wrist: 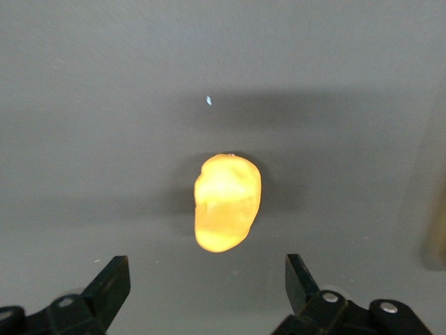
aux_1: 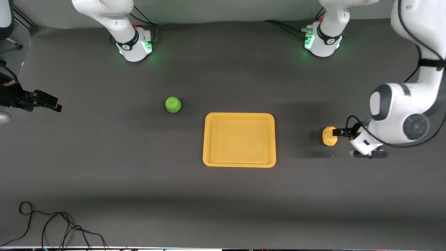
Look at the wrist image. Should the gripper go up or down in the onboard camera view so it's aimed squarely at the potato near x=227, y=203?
up
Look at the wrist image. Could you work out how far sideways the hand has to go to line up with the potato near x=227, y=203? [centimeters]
right by 1.2
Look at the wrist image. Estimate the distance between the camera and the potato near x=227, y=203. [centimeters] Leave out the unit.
22.0
